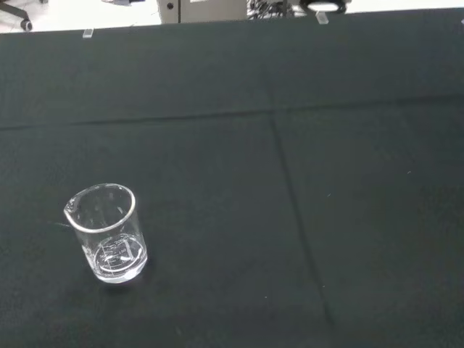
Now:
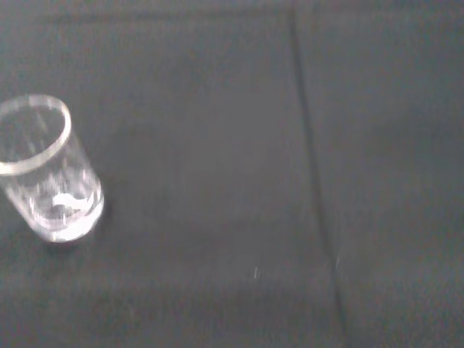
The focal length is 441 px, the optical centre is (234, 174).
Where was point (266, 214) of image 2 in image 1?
[267, 259]
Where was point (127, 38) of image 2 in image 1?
[149, 133]
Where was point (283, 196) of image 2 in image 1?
[278, 246]
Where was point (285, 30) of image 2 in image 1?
[268, 126]
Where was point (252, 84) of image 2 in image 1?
[248, 166]
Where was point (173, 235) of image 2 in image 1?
[200, 276]
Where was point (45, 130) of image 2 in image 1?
[112, 202]
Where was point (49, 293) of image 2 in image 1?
[113, 322]
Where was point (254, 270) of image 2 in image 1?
[262, 299]
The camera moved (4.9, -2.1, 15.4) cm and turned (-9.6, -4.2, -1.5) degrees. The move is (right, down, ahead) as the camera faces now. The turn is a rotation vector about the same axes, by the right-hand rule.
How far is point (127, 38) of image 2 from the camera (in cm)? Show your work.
Same point in image 1: (149, 133)
Lens distortion: small
Without the rotation = (149, 133) rotated by (9.6, 4.2, 1.5) degrees = (182, 56)
Disparity in x = 182 − 127 = 55 px
Pixels from centre = 182 − 234 = -52 px
Depth = (focal length × move right − pixels from centre × move ahead) / disparity = (441 × 4.9 − (-52) × 15.4) / 55 = (2160.9 − (-800.8)) / 55 = 2961.7 / 55 = 53.8 cm
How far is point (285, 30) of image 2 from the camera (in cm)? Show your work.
Same point in image 1: (268, 126)
Lens distortion: small
Without the rotation = (268, 126) rotated by (9.6, 4.2, 1.5) degrees = (305, 50)
Disparity in x = 305 − 285 = 20 px
Pixels from centre = 305 − 234 = 71 px
Depth = (focal length × move right − pixels from centre × move ahead) / disparity = (441 × 4.9 − 71 × 15.4) / 20 = (2160.9 − 1093.4) / 20 = 1067.5 / 20 = 53.4 cm
